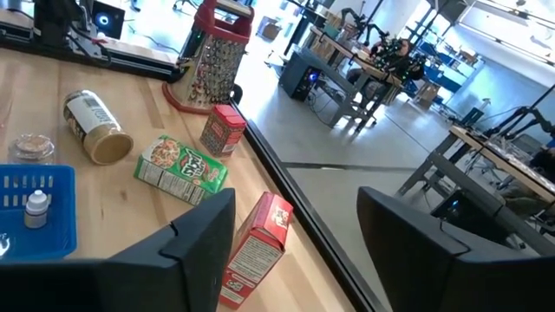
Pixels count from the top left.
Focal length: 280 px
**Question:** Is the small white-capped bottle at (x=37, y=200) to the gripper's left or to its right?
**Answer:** Left.

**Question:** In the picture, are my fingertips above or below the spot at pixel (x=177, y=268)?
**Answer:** Above.

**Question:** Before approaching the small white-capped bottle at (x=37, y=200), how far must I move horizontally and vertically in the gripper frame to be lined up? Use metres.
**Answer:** 0.254 m left / 0.089 m down.

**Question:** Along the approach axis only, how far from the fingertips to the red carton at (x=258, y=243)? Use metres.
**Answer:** Roughly 0.136 m.

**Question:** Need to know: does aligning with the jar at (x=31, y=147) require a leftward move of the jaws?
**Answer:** Yes.

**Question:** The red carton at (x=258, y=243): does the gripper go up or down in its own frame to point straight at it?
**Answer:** Down.

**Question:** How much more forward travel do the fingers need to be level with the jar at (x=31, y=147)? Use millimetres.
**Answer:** Roughly 198 mm.

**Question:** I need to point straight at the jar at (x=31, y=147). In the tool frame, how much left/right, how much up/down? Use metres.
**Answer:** 0.284 m left / 0.048 m down.

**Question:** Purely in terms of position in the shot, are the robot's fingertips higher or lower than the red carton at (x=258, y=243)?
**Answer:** Higher.

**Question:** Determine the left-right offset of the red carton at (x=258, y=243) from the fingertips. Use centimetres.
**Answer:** 2.8 cm left.

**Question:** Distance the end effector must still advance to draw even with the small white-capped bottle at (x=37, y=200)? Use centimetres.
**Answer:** Roughly 15.3 cm.

